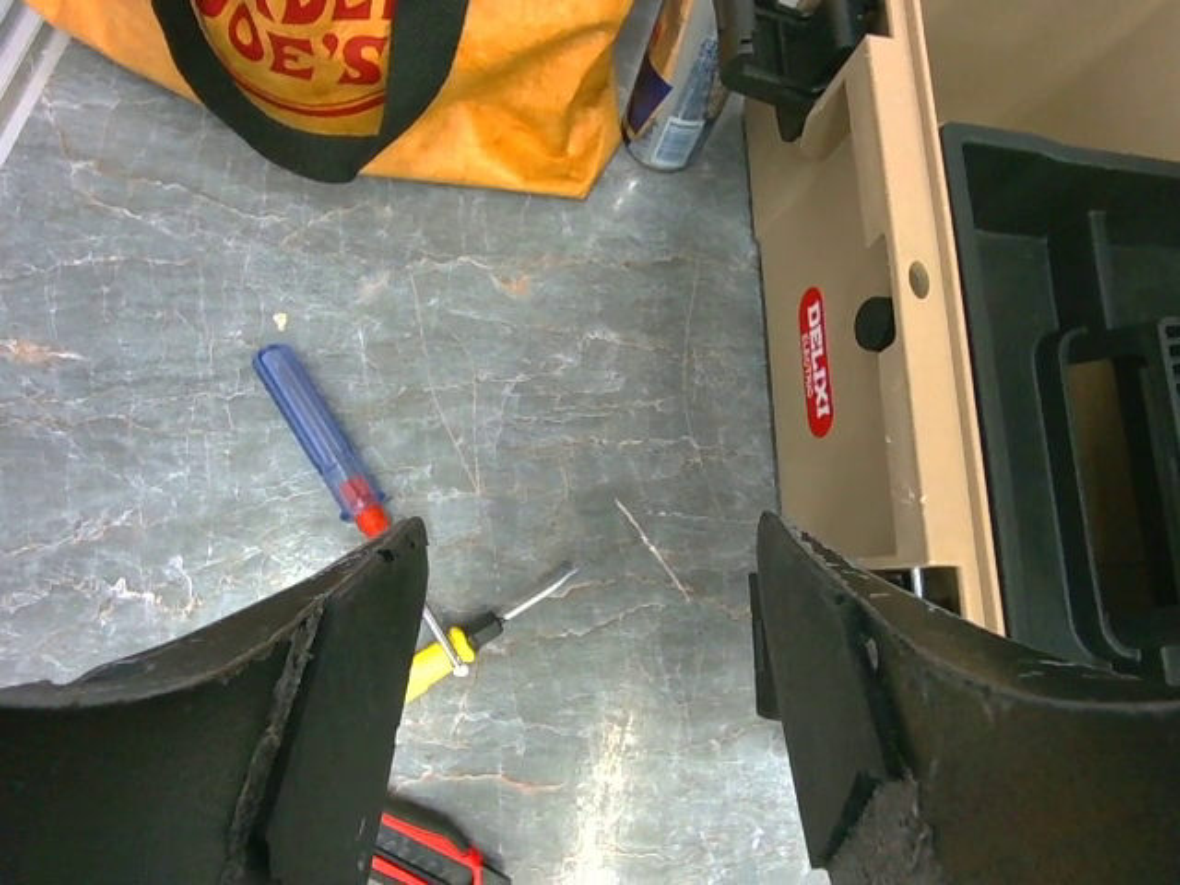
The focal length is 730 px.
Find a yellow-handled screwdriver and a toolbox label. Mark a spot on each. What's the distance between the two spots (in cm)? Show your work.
Yellow-handled screwdriver: pixel (432, 664), depth ≈ 34.7 cm
Toolbox label: pixel (814, 327), depth ≈ 37.0 cm
Offset across the image ≈ 25.3 cm
Depth offset = 37.0 - 34.7 = 2.3 cm
Total distance = √(offset across the image² + depth offset²) = √(25.3² + 2.3²) = 25.4 cm
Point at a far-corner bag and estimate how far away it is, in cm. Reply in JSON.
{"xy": [498, 100], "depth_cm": 38.0}
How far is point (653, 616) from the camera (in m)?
0.391
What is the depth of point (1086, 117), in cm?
43.9
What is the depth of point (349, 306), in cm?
38.5
